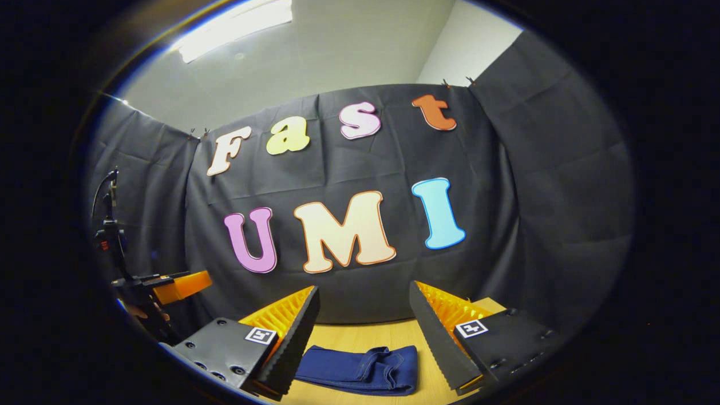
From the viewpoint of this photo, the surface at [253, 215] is 28.0 inches away.
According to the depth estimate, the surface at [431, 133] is 31.7 inches from the camera.
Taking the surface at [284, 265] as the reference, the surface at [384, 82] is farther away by 59.5 inches.
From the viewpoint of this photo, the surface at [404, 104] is 34.7 inches away.
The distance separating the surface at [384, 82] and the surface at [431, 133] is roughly 84.8 inches.
